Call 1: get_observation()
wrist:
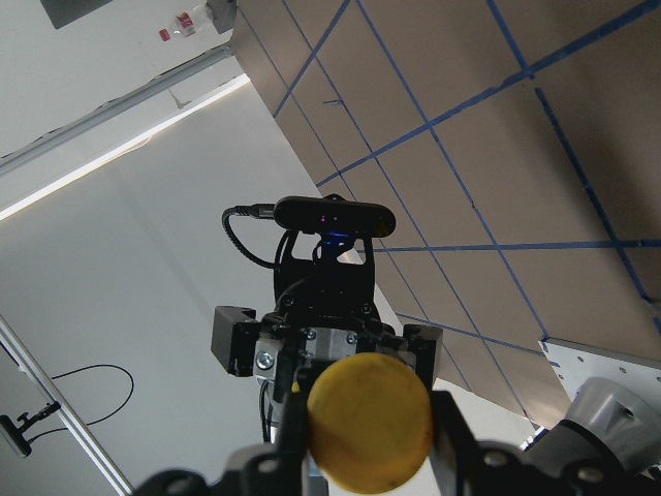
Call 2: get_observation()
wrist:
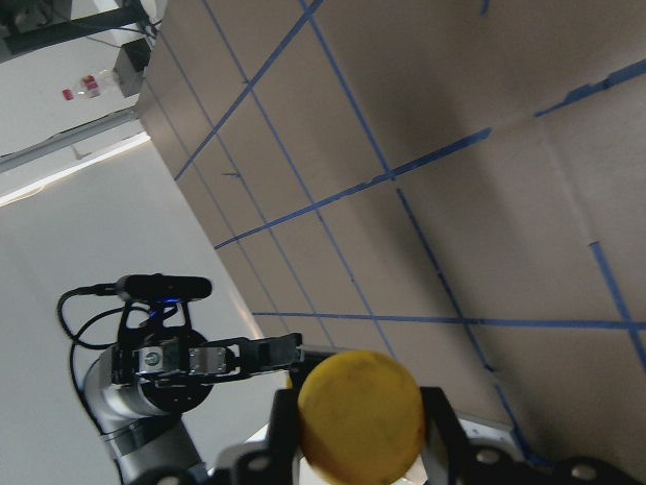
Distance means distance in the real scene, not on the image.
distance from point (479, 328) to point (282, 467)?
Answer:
~62.0 centimeters
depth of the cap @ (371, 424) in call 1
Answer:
I'd estimate 13.5 centimeters.
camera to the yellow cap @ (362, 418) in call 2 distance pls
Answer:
I'd estimate 13.6 centimeters.
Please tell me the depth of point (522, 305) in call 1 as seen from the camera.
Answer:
86.1 centimeters or so.
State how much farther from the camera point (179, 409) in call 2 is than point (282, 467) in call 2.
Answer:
Roughly 26.1 centimeters.
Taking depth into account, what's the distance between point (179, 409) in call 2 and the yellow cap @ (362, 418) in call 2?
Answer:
About 27.7 centimeters, straight-line.
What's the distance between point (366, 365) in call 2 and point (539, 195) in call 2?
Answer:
Best guess: 42.5 centimeters.
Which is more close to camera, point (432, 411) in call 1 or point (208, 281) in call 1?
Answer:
Going with point (432, 411) in call 1.
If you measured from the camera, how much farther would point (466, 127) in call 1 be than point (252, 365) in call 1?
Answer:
The gap is 45.4 centimeters.
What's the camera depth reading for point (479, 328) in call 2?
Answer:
I'd estimate 68.4 centimeters.
